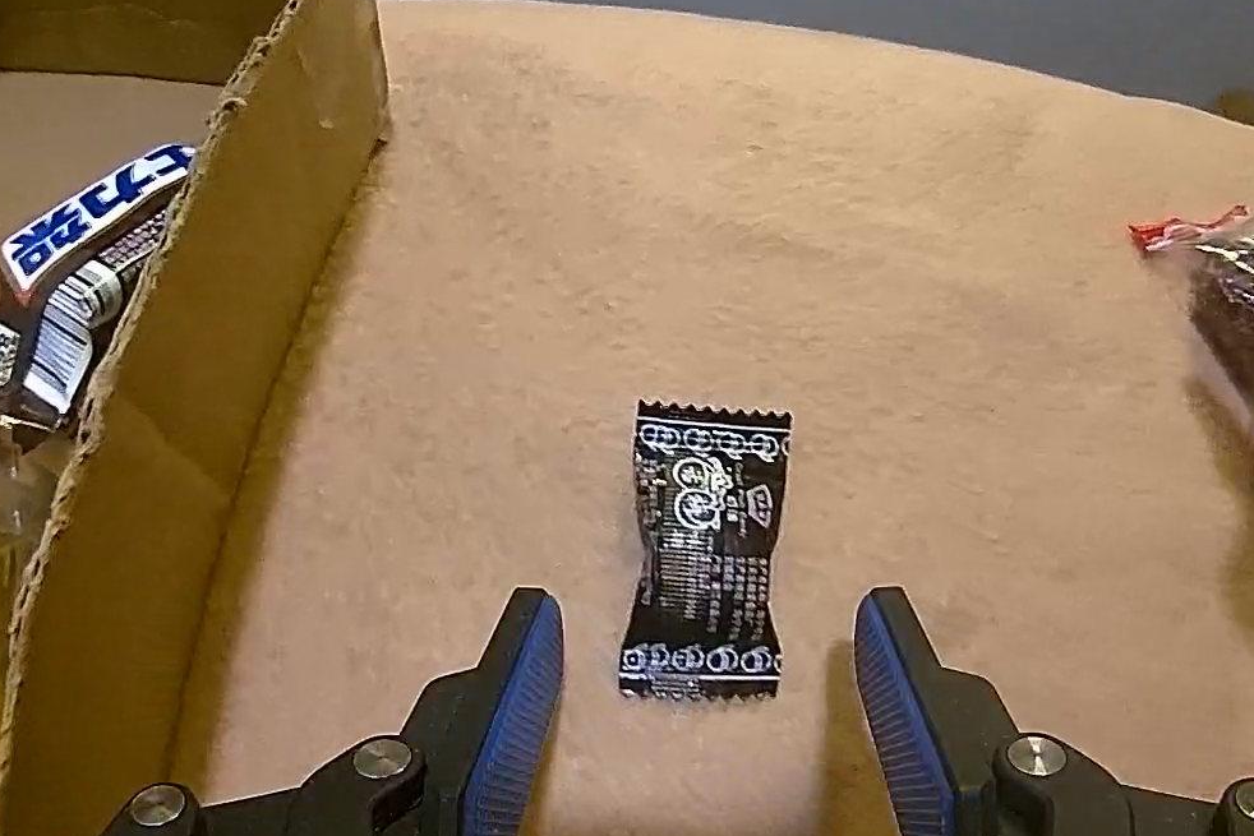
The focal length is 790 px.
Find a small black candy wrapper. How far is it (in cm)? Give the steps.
Position in the image: (709, 554)
Opposite edges: (696, 699), (716, 408)
Apparent size = √((716 - 696)² + (699 - 408)²) = 292 px
True size ≈ 5.1 cm
Distance = focal length · true size / apparent size = 790 · 5.1 / 292 = 13.8 cm
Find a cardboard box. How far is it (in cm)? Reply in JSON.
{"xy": [304, 69], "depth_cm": 10.7}
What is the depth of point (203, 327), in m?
0.097
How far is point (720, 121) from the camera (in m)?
0.180
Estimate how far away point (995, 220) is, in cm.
18.5
